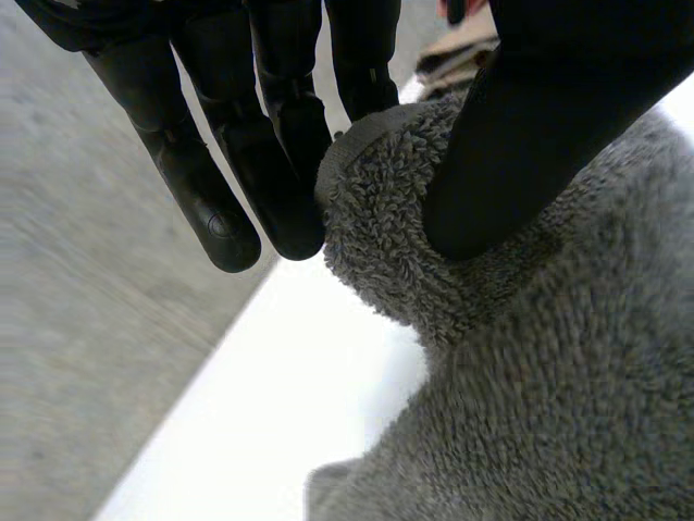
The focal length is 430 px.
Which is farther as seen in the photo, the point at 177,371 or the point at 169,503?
the point at 177,371

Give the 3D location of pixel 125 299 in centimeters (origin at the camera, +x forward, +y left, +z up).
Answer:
(55.4, 28.9, -5.1)

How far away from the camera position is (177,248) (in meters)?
0.591

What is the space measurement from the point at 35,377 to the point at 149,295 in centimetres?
15.6

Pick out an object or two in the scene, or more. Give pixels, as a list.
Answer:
- grey towel (520,381)

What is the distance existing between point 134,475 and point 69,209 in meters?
0.340

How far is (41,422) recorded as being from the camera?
500mm

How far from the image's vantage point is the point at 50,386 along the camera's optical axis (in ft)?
1.662

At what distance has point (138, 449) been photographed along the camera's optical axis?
549 millimetres

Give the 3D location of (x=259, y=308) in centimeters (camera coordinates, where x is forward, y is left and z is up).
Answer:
(59.4, 12.2, -6.7)

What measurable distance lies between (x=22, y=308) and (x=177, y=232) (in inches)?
7.84

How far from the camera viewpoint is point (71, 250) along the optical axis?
52.5 cm

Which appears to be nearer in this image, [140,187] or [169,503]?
[169,503]

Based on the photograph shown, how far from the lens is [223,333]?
2.018ft

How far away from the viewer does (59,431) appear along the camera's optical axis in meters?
0.508

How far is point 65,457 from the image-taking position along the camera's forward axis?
0.509 metres

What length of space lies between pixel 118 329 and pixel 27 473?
0.185 metres
